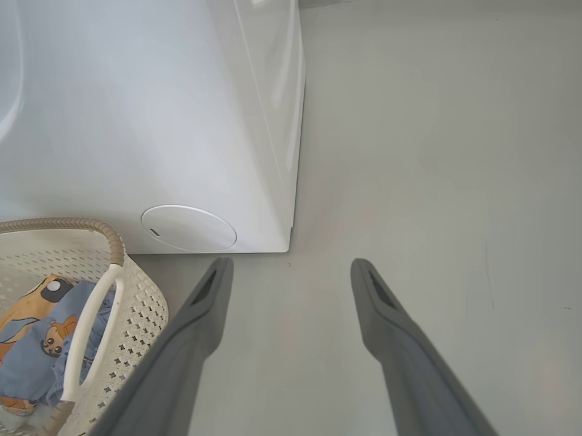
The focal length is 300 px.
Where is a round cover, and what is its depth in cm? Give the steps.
Pixel: (188, 227)
Edge pixels: (141, 216), (234, 243)
Apparent span = √((234 − 141)² + (243 − 216)²) = 97 px
Real span ≈ 10.6 cm
Distance = focal length × real span ÷ apparent span = 300 × 10.6 ÷ 97 = 32.8 cm
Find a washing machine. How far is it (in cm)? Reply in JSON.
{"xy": [137, 120], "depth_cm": 22.0}
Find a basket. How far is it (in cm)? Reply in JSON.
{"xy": [137, 297], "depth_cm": 29.0}
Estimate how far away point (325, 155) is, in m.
0.522
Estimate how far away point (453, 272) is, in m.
0.361
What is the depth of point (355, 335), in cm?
34.4
